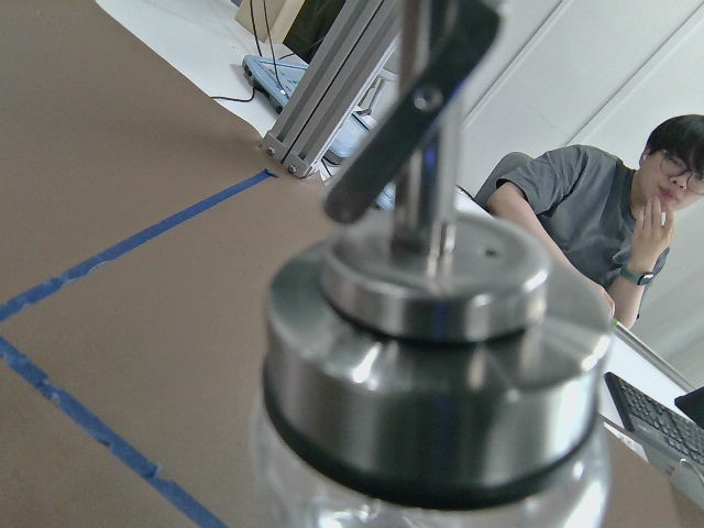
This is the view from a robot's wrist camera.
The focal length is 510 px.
far object pixel 447,457 vs pixel 584,151: pixel 584,151
far object pixel 201,25 vs pixel 400,176: pixel 201,25
far object pixel 540,230 vs pixel 446,370: pixel 540,230
pixel 339,358 depth estimate: 5.5 inches
Euclidean pixel 339,358–pixel 540,230: 47.0 inches
